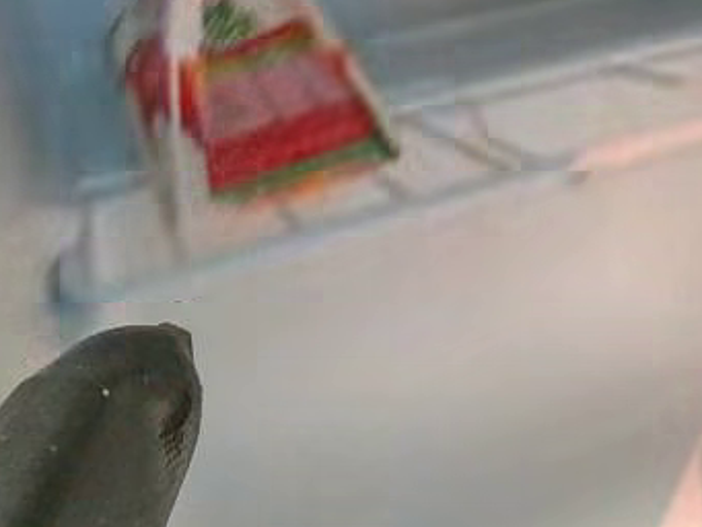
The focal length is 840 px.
How far away does the surface at 52,521 sit from the point where this was shot?
[a] 65 millimeters
[b] 136 millimeters
[c] 198 millimeters
[d] 94 millimeters

a

How much farther off is the surface at 145,103 than the surface at 108,414?
[a] 63 millimeters
[b] 125 millimeters

b

Depth of the surface at 110,447 from the viewer?
[a] 265 millimeters
[b] 142 millimeters
[c] 76 millimeters
[d] 497 millimeters

c

Please report the distance between the lens and the surface at 167,412.
[a] 90 millimeters
[b] 62 millimeters

a

How far into the scene is the surface at 5,523, counting from the camera?
[a] 63 millimeters
[b] 100 millimeters

a

